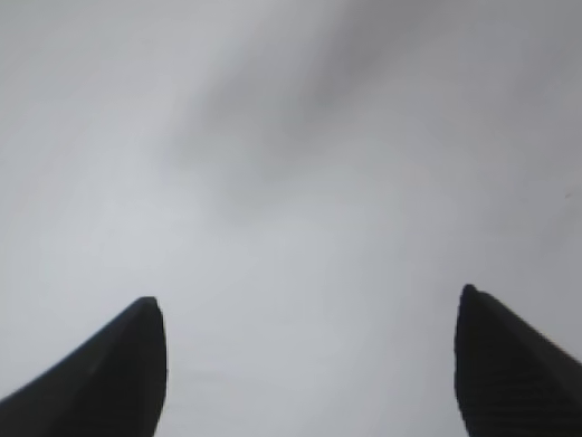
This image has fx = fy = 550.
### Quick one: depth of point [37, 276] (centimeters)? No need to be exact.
25 cm.

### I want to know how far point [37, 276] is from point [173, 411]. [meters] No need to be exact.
0.09 m.

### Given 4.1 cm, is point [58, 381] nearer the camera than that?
No.

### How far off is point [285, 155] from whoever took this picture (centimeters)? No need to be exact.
24 cm.

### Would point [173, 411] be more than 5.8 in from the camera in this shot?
Yes.

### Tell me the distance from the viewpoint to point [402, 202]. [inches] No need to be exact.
10 in.

